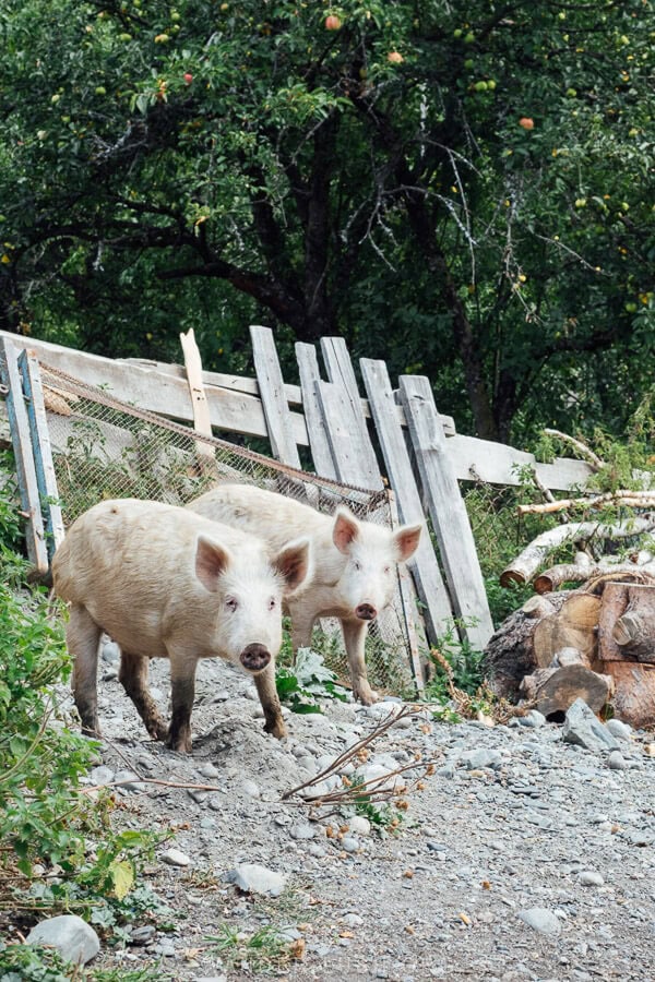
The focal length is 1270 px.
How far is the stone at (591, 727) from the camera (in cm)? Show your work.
Opposite edges: (574, 702), (617, 750)
Actual size ≈ 33.4 cm
Apparent size = sqrt((617 - 574)^2 + (750 - 702)^2) = 64 px
Distance from the camera = focal length * actual size / apparent size = 1270 * 33.4 / 64 = 662.8 cm
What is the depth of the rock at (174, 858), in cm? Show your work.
Opposite edges: (161, 854), (191, 861)
Actual size ≈ 10.2 cm
Apparent size = sqrt((191 - 161)^2 + (861 - 854)^2) = 31 px
Distance from the camera = focal length * actual size / apparent size = 1270 * 10.2 / 31 = 417.9 cm
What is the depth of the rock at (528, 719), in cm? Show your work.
Opposite edges: (515, 719), (545, 719)
Actual size ≈ 17.1 cm
Apparent size = 545 - 515 = 30 px
Distance from the camera = focal length * actual size / apparent size = 1270 * 17.1 / 30 = 723.9 cm
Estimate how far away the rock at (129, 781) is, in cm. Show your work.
Opposite edges: (114, 778), (145, 786)
Actual size ≈ 11.9 cm
Apparent size = sqrt((145 - 114)^2 + (786 - 778)^2) = 32 px
Distance from the camera = focal length * actual size / apparent size = 1270 * 11.9 / 32 = 472.3 cm
